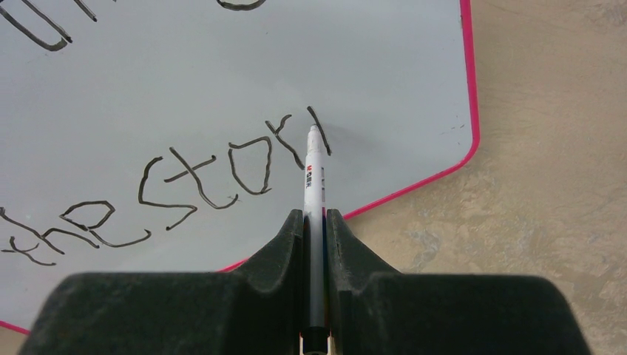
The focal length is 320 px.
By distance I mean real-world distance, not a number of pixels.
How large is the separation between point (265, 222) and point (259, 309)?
0.22 m

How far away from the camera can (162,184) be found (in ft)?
0.69

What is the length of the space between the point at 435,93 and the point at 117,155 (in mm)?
202

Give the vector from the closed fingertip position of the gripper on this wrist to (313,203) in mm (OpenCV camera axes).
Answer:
(-1, -6, -2)

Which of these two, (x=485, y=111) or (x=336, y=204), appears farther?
(x=485, y=111)

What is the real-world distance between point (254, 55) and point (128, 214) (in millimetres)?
142

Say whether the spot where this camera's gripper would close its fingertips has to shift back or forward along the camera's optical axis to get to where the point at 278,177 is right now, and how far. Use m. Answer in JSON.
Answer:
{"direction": "forward", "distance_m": 0.078}

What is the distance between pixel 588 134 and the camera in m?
0.27

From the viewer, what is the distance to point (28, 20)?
0.464 ft

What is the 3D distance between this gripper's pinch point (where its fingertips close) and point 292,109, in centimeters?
7.7

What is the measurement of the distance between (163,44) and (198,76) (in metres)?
0.02

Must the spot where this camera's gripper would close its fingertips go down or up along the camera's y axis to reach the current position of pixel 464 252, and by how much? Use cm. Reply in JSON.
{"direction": "down", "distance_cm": 4.5}

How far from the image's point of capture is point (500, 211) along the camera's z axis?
10.84 inches

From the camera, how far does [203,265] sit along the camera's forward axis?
0.886 feet

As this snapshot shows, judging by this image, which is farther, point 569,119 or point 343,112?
point 569,119

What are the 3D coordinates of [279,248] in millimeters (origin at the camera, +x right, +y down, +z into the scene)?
(-12, 20, 96)

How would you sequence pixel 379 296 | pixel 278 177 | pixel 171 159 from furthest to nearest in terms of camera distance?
pixel 278 177
pixel 171 159
pixel 379 296

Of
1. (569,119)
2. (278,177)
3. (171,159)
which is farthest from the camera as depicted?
(569,119)

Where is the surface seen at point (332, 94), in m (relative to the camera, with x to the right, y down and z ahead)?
(0.008, -0.054, 0.196)

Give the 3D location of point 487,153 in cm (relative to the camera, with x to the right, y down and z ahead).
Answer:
(14.9, -2.6, 28.4)

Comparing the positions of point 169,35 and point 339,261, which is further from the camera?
point 169,35

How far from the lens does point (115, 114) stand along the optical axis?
0.576 feet

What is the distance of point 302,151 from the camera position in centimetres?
21.8

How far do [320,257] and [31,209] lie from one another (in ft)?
0.69

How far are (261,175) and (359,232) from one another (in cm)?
11.5

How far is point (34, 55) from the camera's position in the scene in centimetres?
15.0

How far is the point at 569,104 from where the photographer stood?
27.8cm
